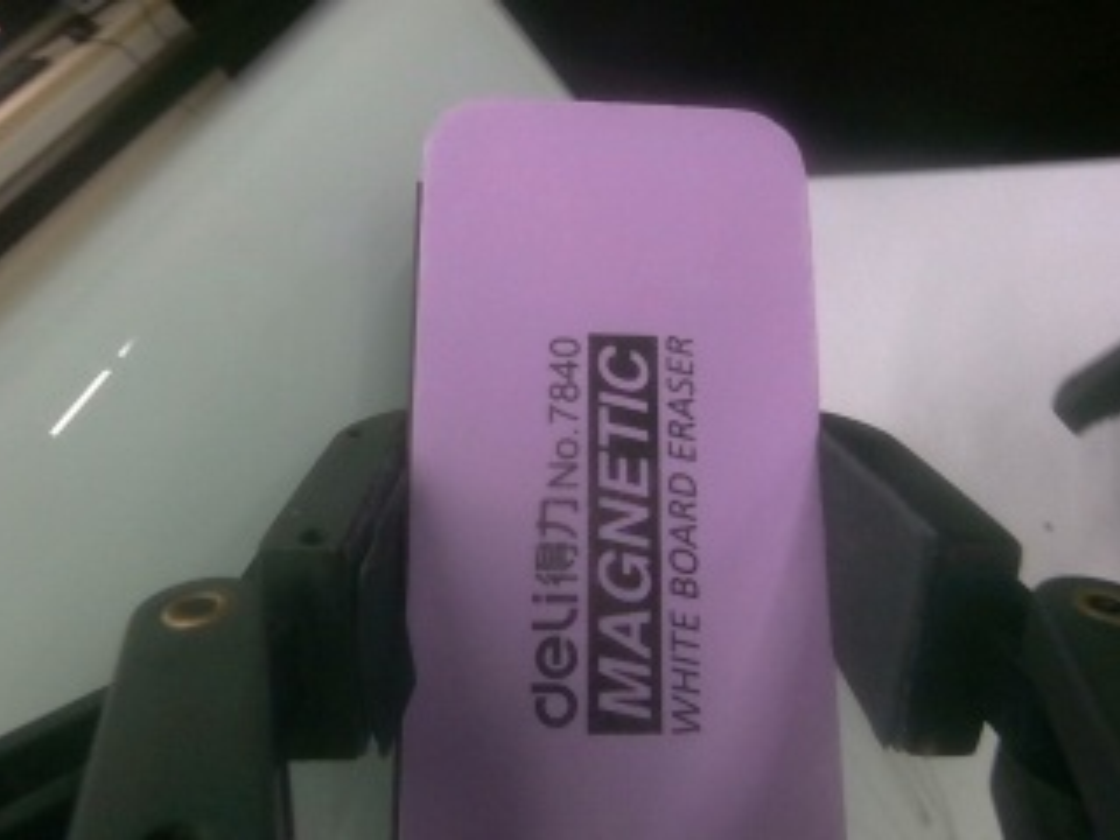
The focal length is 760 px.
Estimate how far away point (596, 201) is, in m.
0.083
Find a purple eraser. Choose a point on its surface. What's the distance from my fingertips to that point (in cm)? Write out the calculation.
Where the fingertips would meet: at (597, 470), depth ~ 11.4 cm
Purple eraser: at (621, 708), depth ~ 7.5 cm
Ahead = object depth - fingertip depth = 7.5 - 11.4 = -3.9 cm
Right of the fingertips ~ -0.1 cm
Down from the fingertips ~ 2.1 cm
Total distance = sqrt(ahead**2 + right**2 + down**2) = sqrt((-3.9)**2 + (-0.1)**2 + 2.1**2) = 4.4 cm
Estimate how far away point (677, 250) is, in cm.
8.3
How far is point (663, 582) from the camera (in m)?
0.077
